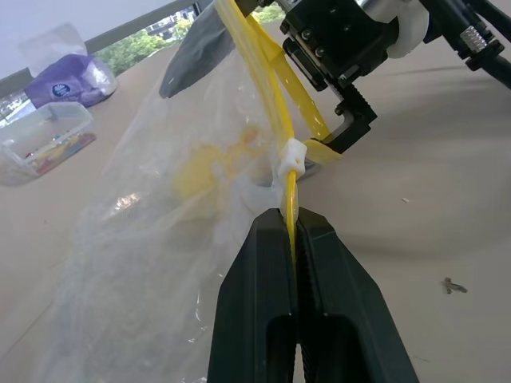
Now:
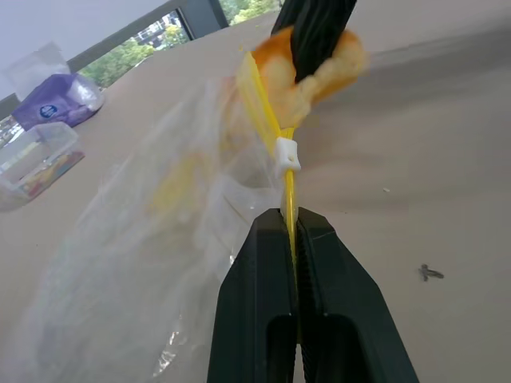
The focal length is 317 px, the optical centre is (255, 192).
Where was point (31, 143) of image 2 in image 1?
[41, 120]
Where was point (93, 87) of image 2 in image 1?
[108, 71]
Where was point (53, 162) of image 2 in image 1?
[64, 141]
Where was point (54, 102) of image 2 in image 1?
[68, 82]
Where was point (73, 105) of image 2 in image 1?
[87, 87]
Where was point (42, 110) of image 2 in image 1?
[55, 88]
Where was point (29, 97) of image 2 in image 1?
[42, 74]
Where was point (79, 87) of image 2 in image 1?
[94, 69]
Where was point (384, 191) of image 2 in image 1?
[404, 202]
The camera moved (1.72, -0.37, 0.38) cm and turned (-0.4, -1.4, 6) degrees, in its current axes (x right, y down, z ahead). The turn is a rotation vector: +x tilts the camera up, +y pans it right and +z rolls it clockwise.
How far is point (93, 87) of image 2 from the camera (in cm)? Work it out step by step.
Same point in image 1: (108, 71)
Lens distortion: small
Corrected for the turn = (108, 71) rotated by (0.4, 1.4, -6) degrees = (105, 85)
Shift in x = 105 - 93 = 12 px
Pixels from centre = 105 - 255 = -150 px
Depth = (focal length * move right - pixels from centre * move ahead) / shift = (317 * 1.72 - (-150) * 0.38) / 12 = (545.24 - (-57)) / 12 = 602.24 / 12 = 50.2 cm
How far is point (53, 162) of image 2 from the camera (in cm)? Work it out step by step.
Same point in image 1: (64, 141)
Lens distortion: small
Corrected for the turn = (64, 141) rotated by (0.4, 1.4, -6) degrees = (70, 159)
Shift in x = 70 - 53 = 17 px
Pixels from centre = 70 - 255 = -185 px
Depth = (focal length * move right - pixels from centre * move ahead) / shift = (317 * 1.72 - (-185) * 0.38) / 17 = (545.24 - (-70.3)) / 17 = 615.54 / 17 = 36.2 cm
